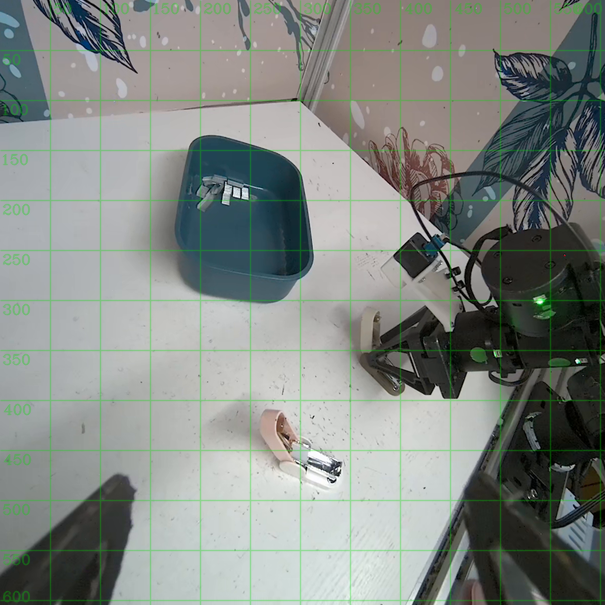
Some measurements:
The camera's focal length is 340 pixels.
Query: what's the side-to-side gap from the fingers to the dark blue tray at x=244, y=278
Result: 5.3cm to the left, approximately.
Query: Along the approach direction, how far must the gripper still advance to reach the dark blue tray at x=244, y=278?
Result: 28.2cm ahead.
